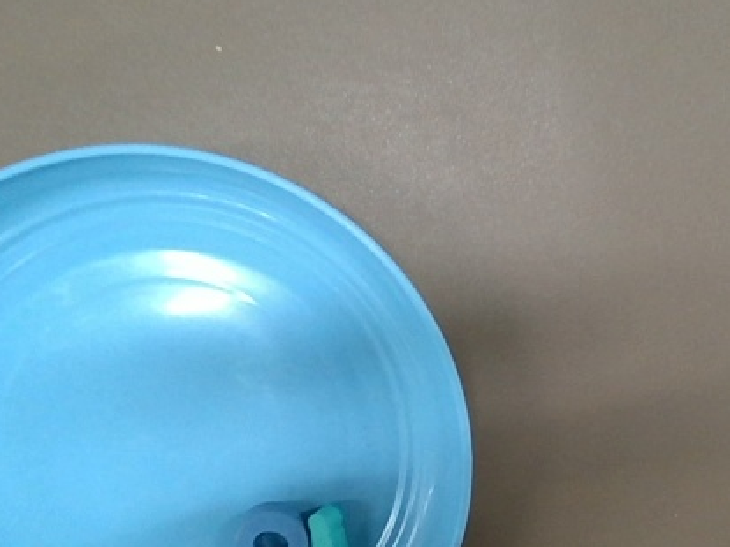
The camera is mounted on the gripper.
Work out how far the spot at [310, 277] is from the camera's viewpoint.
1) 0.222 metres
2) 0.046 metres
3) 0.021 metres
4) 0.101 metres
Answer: 1
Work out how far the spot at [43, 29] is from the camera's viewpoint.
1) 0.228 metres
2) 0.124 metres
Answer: 1
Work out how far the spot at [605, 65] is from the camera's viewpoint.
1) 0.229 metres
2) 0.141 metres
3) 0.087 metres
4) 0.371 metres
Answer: 1
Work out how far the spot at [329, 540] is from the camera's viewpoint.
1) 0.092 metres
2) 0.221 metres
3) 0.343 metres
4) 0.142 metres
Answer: 2
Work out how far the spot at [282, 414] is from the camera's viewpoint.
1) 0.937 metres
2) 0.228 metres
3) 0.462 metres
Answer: 2
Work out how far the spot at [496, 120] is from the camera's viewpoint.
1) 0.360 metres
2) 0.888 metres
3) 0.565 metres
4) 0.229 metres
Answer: 4
